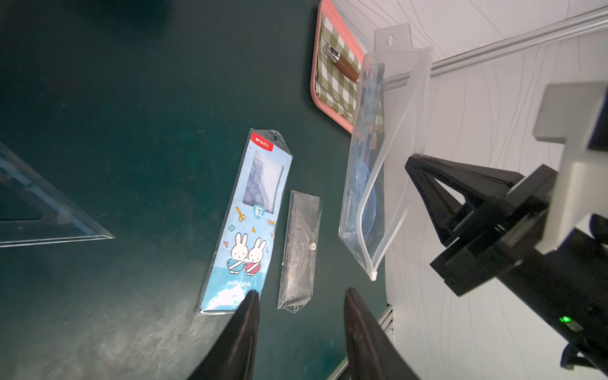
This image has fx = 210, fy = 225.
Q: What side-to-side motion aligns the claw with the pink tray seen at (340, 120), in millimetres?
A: 89 mm right
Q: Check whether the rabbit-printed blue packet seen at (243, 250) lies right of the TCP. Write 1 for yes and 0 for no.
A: 0
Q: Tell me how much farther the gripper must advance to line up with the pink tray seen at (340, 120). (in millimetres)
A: roughly 412 mm
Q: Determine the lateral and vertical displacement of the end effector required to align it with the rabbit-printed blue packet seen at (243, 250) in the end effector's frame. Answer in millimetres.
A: 72 mm left and 106 mm down
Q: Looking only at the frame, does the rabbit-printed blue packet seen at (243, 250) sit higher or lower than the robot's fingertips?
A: higher
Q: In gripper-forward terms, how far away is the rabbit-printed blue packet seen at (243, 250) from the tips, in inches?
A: roughly 5.7 in
